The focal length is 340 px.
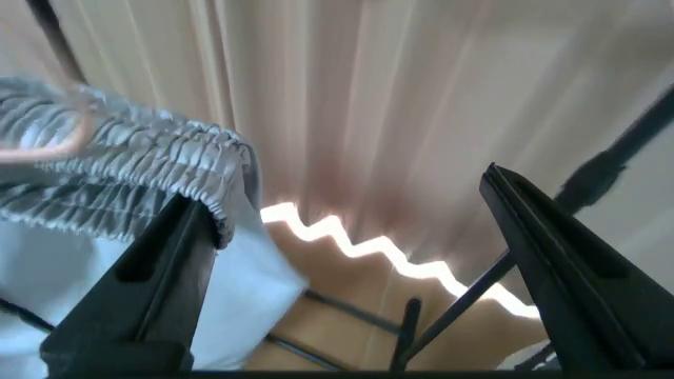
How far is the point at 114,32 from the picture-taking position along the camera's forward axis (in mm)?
708

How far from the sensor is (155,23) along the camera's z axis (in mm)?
664

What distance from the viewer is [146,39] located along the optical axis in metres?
0.695

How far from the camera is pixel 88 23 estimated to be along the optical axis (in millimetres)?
701
